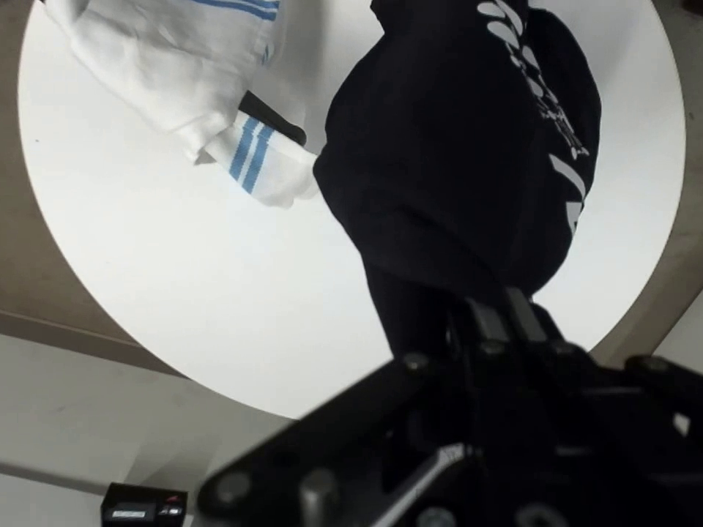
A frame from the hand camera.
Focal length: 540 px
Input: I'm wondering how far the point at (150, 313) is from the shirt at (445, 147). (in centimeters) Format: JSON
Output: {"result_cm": 84.6}
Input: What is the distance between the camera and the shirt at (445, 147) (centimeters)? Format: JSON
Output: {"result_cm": 19.4}
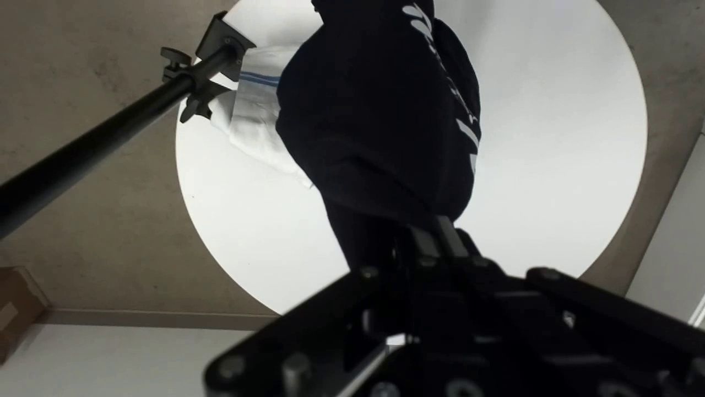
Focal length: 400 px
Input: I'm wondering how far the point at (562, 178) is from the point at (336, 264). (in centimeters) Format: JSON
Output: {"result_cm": 50.9}
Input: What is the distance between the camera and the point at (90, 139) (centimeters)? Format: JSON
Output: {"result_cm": 35.5}
